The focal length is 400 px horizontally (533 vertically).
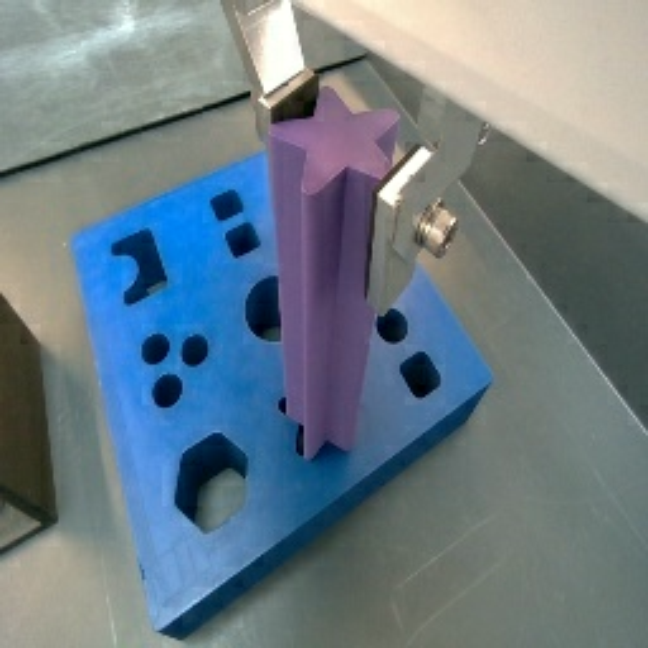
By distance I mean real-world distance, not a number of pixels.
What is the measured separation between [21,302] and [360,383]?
31.8 centimetres

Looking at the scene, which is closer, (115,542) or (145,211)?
(115,542)

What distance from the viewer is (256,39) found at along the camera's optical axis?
121 millimetres

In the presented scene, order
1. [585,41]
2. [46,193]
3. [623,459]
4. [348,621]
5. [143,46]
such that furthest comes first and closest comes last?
[143,46]
[46,193]
[623,459]
[348,621]
[585,41]

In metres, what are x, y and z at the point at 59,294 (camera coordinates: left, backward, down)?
(0.223, -0.340, -0.019)

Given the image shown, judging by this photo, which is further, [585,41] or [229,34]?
[229,34]

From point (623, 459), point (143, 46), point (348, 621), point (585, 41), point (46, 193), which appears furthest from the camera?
point (143, 46)

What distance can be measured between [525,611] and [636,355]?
0.554ft

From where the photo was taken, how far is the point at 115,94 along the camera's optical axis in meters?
0.42

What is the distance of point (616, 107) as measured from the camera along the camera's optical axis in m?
0.06

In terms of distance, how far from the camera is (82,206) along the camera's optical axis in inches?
15.27

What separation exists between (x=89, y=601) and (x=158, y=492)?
78mm

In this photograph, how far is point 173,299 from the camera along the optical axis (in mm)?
281

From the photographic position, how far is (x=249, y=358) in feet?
0.86

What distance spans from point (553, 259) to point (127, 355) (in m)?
0.34

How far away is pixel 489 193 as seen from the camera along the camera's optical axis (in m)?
0.39

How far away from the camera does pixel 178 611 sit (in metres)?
0.20

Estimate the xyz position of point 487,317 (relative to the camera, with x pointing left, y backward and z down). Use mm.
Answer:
(-149, -345, -4)

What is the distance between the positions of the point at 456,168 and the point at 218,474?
0.753 ft

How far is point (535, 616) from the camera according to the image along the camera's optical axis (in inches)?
9.72

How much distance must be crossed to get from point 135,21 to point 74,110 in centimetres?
9.6

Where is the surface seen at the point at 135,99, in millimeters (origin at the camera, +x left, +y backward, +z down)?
(198, -429, -184)

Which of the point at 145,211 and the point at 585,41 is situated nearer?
the point at 585,41
